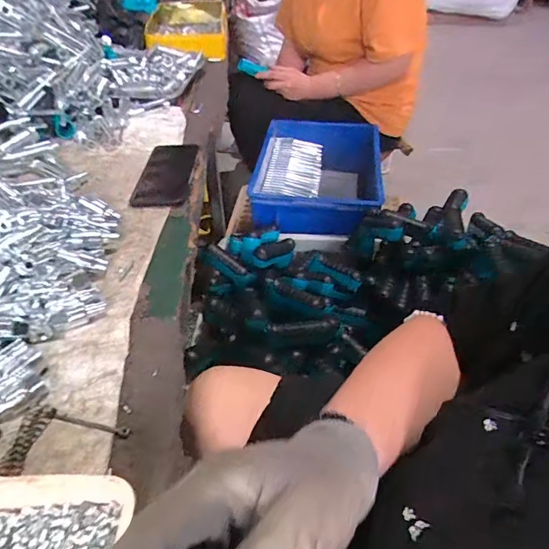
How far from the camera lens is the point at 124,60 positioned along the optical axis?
0.919 metres

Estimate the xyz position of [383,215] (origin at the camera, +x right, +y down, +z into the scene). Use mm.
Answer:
(217, -118, 866)

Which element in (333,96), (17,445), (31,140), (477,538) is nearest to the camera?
(477,538)

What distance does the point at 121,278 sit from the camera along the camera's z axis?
49.8 centimetres

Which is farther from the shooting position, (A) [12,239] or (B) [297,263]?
(B) [297,263]

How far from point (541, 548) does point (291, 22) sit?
141.5 centimetres

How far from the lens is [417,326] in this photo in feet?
1.203

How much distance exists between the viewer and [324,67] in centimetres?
132.2

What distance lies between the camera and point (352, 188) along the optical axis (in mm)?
1320

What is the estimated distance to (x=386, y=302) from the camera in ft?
2.806

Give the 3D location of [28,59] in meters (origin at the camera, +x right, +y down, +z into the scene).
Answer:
(-0.433, -0.379, 0.765)

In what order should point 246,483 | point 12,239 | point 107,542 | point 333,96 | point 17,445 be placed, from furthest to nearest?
point 333,96 > point 12,239 > point 17,445 > point 107,542 > point 246,483

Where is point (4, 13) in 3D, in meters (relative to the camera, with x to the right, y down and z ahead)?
(-0.471, -0.456, 0.761)

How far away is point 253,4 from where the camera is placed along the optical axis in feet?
6.740

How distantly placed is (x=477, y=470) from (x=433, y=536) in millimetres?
43

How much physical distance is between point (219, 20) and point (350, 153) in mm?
572

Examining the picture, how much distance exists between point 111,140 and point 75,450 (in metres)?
0.548

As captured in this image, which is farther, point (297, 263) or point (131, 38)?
point (131, 38)

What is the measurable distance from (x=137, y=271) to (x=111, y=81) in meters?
0.570

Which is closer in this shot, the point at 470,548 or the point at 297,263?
the point at 470,548

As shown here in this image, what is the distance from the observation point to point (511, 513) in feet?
0.693

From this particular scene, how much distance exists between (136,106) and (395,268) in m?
0.582

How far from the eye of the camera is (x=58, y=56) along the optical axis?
811 millimetres
